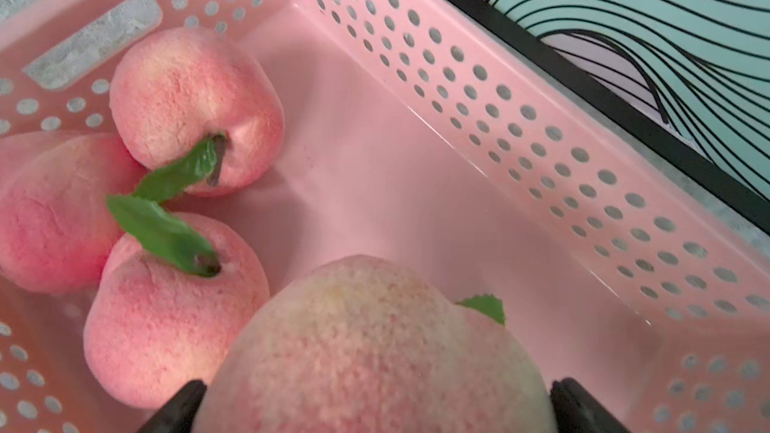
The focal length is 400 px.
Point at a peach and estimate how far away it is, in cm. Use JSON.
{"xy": [374, 418], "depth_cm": 6.5}
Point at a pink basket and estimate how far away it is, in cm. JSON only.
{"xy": [444, 165], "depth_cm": 24.8}
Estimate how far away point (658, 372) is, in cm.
21.4
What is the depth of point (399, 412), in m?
0.066
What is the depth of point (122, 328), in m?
0.154
